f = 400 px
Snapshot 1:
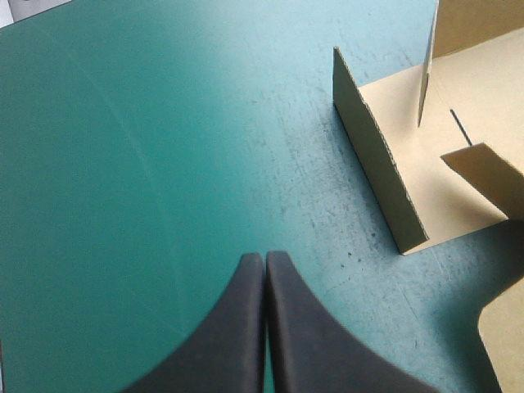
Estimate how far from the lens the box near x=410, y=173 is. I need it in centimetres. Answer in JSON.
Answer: {"estimate_cm": 40.8}
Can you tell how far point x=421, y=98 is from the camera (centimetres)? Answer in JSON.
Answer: {"estimate_cm": 41.4}
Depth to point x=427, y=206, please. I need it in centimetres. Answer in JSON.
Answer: {"estimate_cm": 39.6}
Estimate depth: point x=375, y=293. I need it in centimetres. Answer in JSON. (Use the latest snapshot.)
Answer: {"estimate_cm": 38.1}
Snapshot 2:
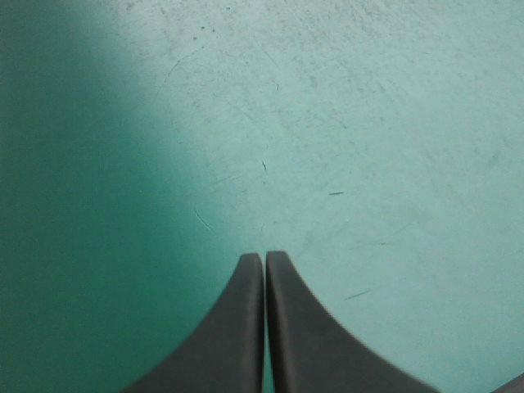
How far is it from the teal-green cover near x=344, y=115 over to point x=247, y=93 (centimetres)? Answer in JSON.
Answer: {"estimate_cm": 7.5}
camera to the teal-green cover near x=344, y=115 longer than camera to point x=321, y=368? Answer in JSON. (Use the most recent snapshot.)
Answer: {"estimate": true}
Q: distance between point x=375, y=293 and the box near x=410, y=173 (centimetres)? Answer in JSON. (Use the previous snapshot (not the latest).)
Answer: {"estimate_cm": 12.4}
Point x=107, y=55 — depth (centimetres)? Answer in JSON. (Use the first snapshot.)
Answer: {"estimate_cm": 52.2}
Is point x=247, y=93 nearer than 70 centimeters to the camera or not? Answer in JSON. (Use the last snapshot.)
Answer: {"estimate": true}
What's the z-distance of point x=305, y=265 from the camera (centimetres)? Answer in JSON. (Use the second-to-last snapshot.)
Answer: {"estimate_cm": 39.9}
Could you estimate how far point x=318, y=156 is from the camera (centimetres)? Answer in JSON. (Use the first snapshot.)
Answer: {"estimate_cm": 43.1}
